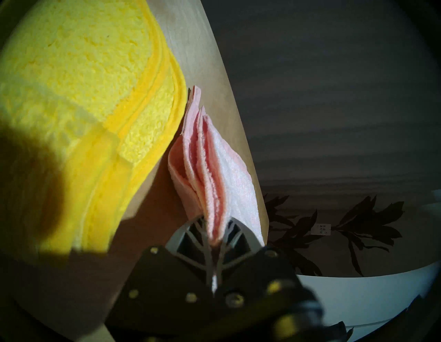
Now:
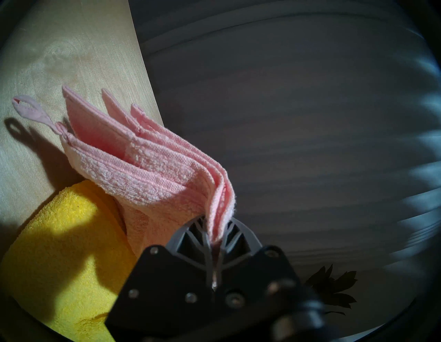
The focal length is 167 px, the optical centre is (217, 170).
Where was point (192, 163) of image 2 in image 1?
moved
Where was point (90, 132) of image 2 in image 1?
moved
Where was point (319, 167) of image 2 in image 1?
[373, 70]
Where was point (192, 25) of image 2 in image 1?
out of view
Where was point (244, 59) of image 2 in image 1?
out of view
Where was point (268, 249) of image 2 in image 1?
on the gripper
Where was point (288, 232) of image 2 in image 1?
[333, 154]
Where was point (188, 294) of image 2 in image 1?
on the gripper
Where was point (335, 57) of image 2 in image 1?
out of view
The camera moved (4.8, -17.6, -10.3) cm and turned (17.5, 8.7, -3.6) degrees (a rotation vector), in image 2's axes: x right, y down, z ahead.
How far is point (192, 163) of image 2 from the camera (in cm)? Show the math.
Same point in image 1: it moved, so can't triangulate
Depth ≈ 13.1 cm
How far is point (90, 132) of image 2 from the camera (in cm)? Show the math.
Same point in image 1: it moved, so can't triangulate
Depth ≈ 13.0 cm
